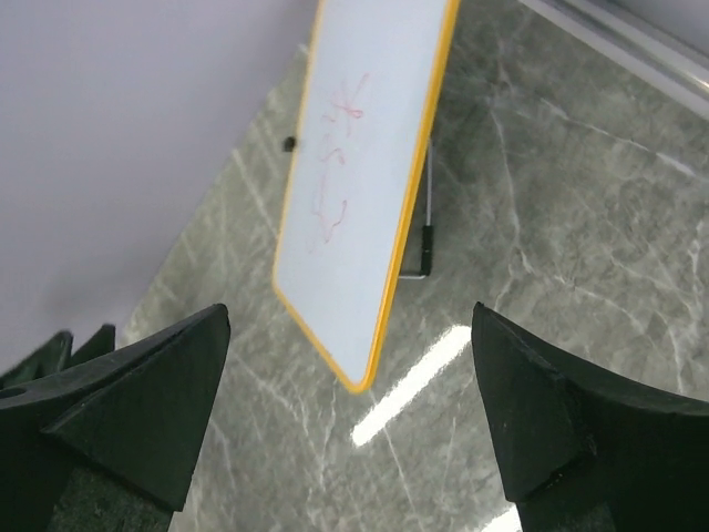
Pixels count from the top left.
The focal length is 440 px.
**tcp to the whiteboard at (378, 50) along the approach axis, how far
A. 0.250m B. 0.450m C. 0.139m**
A

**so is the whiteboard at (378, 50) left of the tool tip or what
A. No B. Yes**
A

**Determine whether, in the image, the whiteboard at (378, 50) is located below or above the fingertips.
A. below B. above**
B

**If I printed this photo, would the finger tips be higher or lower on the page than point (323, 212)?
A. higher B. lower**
B

